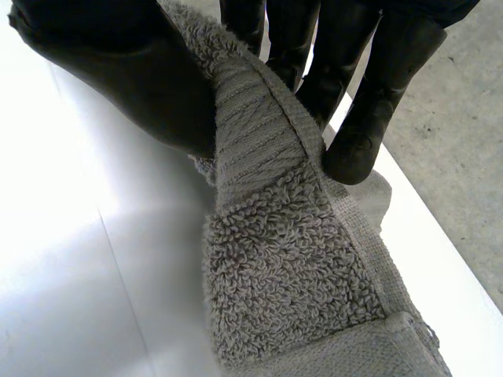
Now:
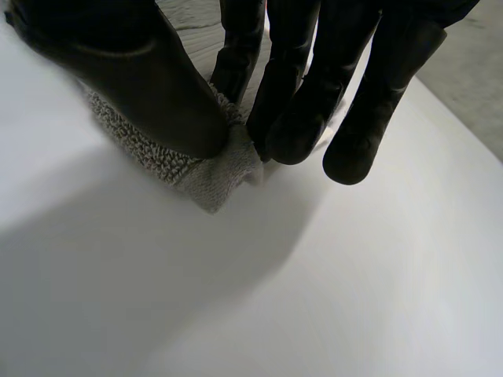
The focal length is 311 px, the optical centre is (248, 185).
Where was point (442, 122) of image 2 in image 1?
[481, 321]
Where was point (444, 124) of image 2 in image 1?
[484, 323]
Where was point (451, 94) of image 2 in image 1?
[497, 286]
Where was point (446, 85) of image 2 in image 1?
[492, 274]
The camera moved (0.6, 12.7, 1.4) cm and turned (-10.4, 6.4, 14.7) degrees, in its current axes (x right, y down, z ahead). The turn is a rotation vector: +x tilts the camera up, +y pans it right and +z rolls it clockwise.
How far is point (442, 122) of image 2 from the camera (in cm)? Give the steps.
In image 1: (481, 321)
Lens distortion: small
Without the rotation = (481, 321) rotated by (10.4, -6.4, -14.7) degrees = (439, 200)
Disparity in y = 200 - 122 = 78 px
Pixels from centre = 200 - 185 = 15 px
Depth = (focal length * move down - pixels from centre * move ahead) / disparity = (311 * 12.7 - 15 * 1.4) / 78 = (3949.7 - 21) / 78 = 3928.7 / 78 = 50.4 cm
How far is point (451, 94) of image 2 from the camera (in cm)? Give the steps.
In image 1: (497, 286)
Lens distortion: small
Without the rotation = (497, 286) rotated by (10.4, -6.4, -14.7) degrees = (449, 167)
Disparity in y = 167 - 94 = 73 px
Pixels from centre = 167 - 185 = -18 px
Depth = (focal length * move down - pixels from centre * move ahead) / disparity = (311 * 12.7 - (-18) * 1.4) / 73 = (3949.7 - (-25.2)) / 73 = 3974.9 / 73 = 54.5 cm
